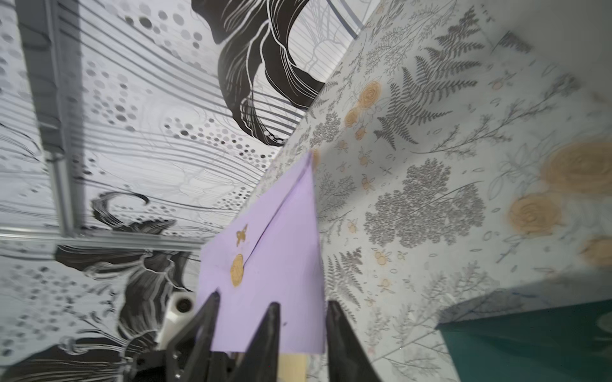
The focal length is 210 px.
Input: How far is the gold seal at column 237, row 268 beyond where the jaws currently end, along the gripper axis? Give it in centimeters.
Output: about 8.2 cm
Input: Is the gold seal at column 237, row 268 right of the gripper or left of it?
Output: left
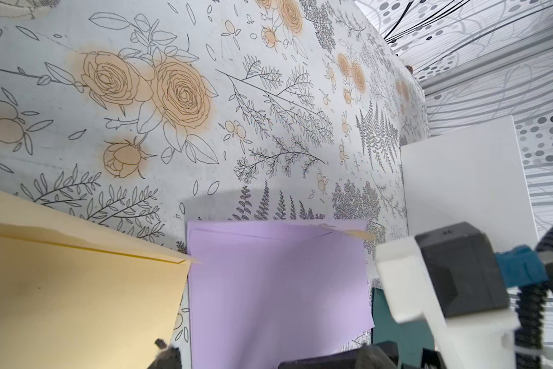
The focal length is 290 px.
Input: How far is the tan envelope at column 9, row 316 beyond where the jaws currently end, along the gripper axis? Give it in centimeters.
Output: about 1.4 cm
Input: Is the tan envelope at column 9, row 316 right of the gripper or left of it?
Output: left
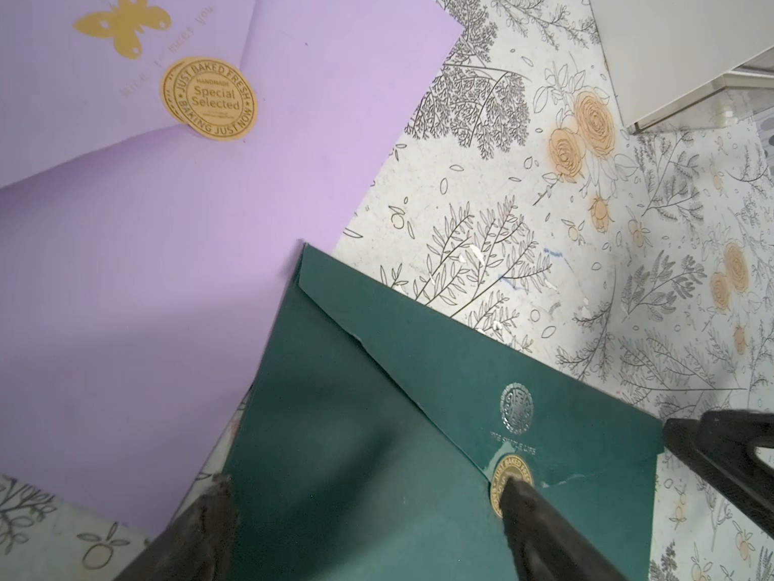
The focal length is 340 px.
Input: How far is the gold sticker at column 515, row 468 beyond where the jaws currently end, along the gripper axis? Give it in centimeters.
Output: about 3.8 cm
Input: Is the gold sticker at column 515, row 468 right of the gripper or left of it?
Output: right
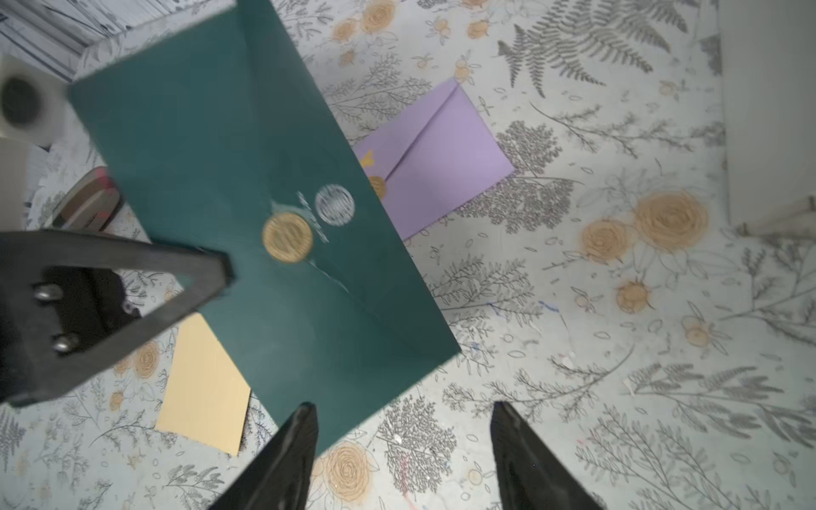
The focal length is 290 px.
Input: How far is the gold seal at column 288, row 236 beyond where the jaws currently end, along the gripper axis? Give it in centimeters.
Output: about 7.6 cm
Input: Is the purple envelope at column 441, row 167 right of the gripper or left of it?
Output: right
